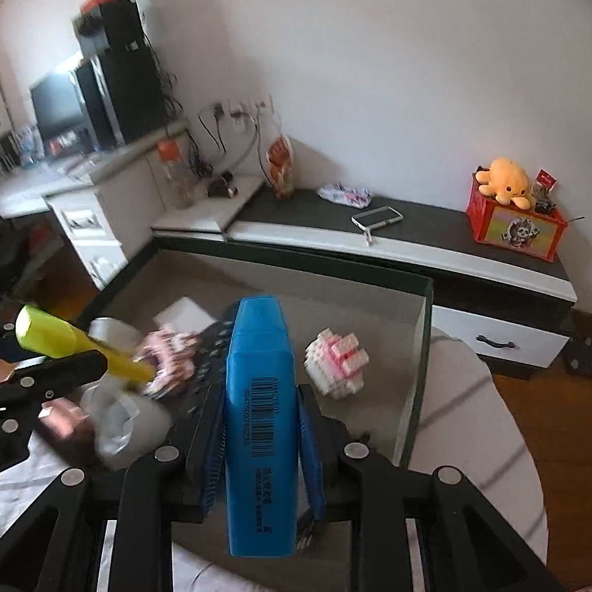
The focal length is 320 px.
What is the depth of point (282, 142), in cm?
99.3
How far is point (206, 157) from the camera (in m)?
1.168
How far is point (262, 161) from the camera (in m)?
1.103
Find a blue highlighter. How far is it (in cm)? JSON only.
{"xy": [261, 415], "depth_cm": 10.1}
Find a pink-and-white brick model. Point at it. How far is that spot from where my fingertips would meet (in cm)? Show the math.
Where the fingertips would meet: at (260, 402), depth: about 12.9 cm
Pink-and-white brick model: at (336, 362), depth: about 18.5 cm
Ahead = object depth - fingertip depth = 18.5 - 12.9 = 5.6 cm
Right of the fingertips: about 4.7 cm
Down from the fingertips: about -0.8 cm
Straight-line distance = sqrt(ahead^2 + right^2 + down^2) = sqrt(5.6^2 + 4.7^2 + (-0.8)^2) = 7.4 cm
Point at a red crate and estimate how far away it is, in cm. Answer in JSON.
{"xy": [515, 226], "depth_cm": 68.6}
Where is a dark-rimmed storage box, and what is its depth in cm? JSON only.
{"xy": [415, 374], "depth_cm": 18.5}
